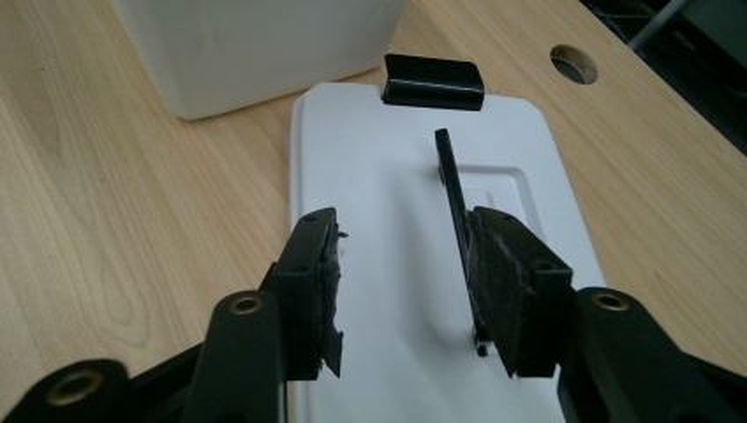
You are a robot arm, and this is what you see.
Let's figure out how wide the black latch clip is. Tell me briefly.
Best guess: 3.1 centimeters.
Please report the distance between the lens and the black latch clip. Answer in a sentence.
It's about 23.9 centimeters away.
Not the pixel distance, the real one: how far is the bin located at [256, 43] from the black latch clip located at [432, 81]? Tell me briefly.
Somewhere around 10.6 centimeters.
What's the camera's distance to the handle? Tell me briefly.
Somewhere near 21.4 centimeters.
